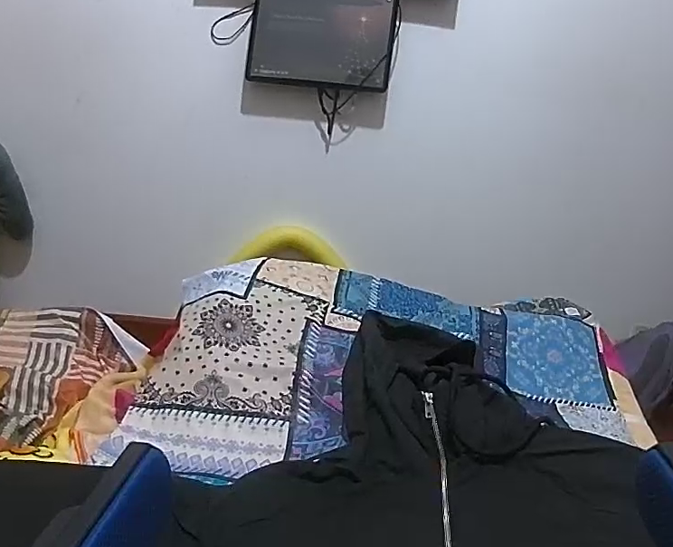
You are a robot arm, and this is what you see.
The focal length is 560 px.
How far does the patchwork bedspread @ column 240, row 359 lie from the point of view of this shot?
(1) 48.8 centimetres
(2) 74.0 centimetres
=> (2)
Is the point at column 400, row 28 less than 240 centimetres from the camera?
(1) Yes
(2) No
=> (1)
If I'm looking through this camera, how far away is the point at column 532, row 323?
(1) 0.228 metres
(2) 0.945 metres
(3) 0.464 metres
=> (2)
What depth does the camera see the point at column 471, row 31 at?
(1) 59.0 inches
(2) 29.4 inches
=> (1)
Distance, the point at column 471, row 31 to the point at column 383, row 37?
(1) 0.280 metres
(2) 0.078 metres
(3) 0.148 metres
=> (1)
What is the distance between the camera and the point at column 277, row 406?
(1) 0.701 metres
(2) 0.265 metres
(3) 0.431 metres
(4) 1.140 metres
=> (1)
